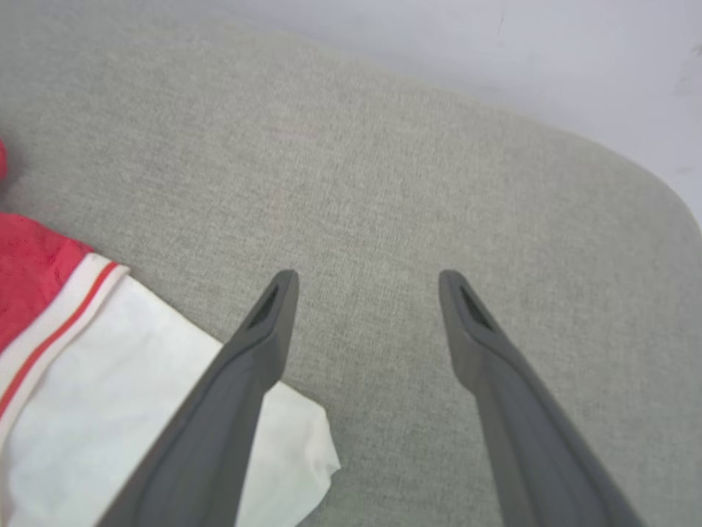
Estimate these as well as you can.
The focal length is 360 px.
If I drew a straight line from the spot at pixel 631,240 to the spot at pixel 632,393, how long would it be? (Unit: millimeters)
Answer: 103mm
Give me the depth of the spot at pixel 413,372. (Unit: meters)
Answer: 0.167m
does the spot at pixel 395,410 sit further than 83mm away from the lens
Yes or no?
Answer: yes
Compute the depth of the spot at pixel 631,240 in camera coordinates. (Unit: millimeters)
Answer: 229mm
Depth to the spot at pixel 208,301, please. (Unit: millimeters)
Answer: 162mm
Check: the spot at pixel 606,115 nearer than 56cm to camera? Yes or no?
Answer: yes
